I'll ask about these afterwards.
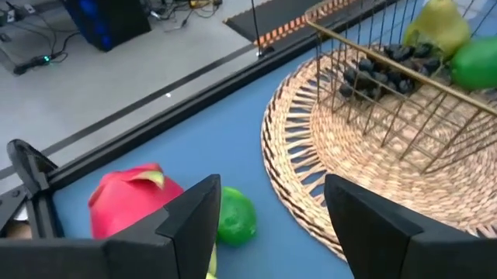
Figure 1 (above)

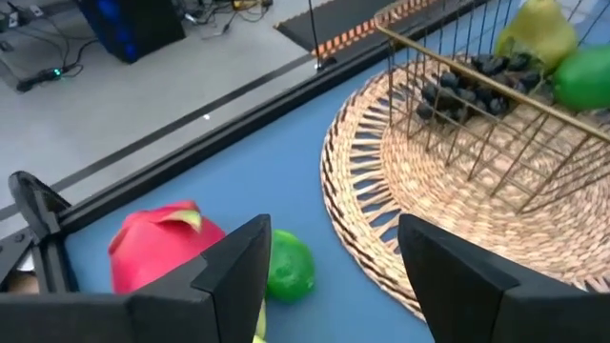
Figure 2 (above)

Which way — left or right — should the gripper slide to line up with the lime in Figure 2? Right
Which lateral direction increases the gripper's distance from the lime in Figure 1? Left
